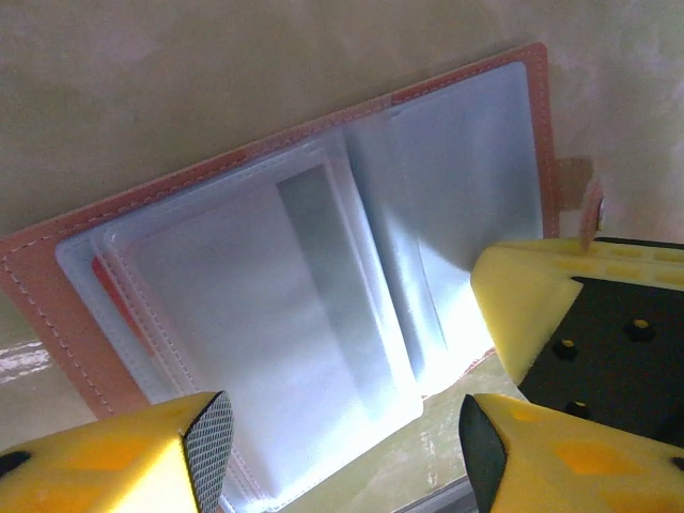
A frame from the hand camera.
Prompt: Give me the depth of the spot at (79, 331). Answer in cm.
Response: 9.7 cm

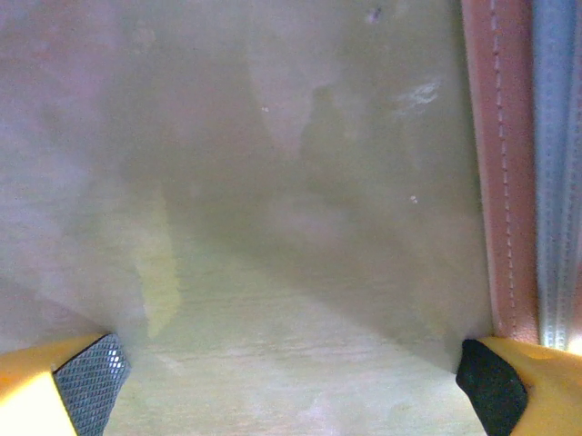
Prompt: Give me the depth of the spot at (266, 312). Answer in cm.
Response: 8.5 cm

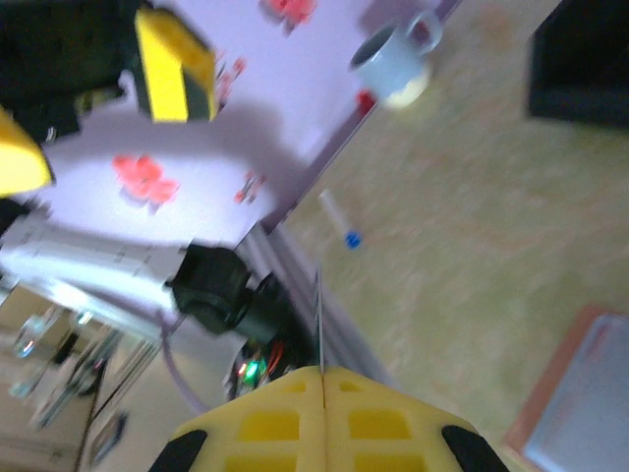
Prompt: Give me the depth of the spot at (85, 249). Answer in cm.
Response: 41.0 cm

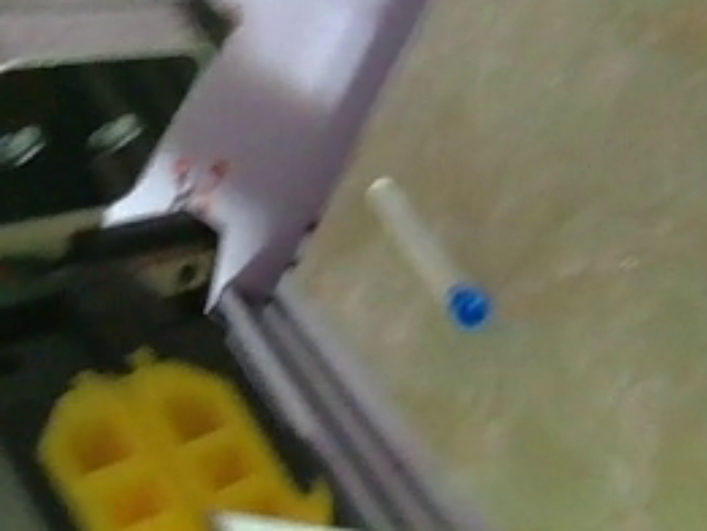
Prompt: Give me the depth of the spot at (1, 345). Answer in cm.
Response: 18.4 cm

